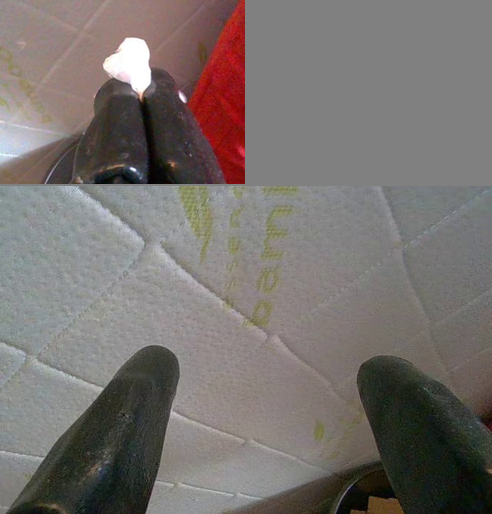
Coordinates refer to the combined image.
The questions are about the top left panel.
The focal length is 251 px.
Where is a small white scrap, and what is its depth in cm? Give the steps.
Pixel: (129, 65)
Edge pixels: (115, 50), (151, 74)
Size in pixels = √((151 - 115)² + (74 - 50)²) = 43 px
Physical size ≈ 1.4 cm
Distance from the camera = focal length · physical size / size in pixels = 251 · 1.4 / 43 = 8.2 cm
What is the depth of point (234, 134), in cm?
29.7
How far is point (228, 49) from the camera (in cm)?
23.3
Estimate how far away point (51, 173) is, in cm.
42.7
